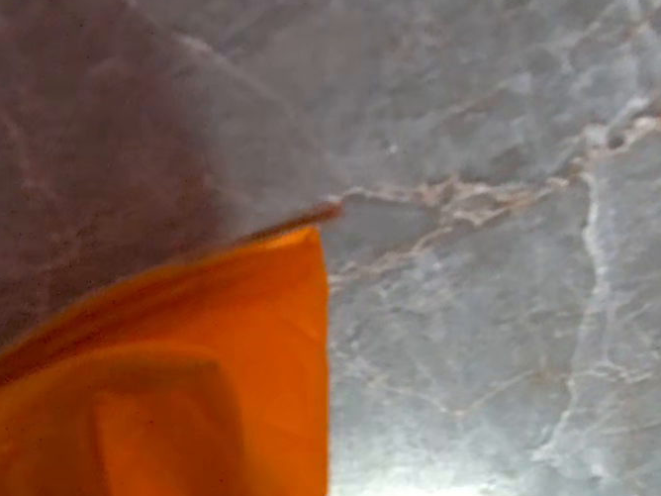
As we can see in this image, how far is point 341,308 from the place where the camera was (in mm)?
94

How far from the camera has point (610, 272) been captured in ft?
0.35

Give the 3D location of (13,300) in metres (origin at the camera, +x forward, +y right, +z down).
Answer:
(0.078, -0.040, 0.006)

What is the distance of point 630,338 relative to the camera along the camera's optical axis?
4.33 inches

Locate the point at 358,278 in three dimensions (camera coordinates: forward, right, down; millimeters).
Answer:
(94, 3, 4)

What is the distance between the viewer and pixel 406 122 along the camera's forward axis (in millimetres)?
92

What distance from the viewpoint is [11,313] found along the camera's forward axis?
7.8cm

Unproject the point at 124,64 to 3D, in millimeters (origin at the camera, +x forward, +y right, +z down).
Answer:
(79, -24, -20)

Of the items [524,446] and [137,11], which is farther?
[524,446]

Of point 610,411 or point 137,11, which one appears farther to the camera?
point 610,411

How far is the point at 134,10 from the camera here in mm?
79

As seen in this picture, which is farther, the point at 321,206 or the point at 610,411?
the point at 610,411

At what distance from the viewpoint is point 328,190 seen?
3.56 inches

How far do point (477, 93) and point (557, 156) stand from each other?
1.4 centimetres

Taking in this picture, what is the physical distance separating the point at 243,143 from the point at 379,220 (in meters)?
0.02

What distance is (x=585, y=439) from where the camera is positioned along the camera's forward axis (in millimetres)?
111

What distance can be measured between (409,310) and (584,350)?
0.093 feet

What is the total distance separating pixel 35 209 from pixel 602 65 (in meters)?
0.07

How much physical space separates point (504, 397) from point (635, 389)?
21 mm

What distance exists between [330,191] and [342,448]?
1.37 inches

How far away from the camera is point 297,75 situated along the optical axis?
87 mm
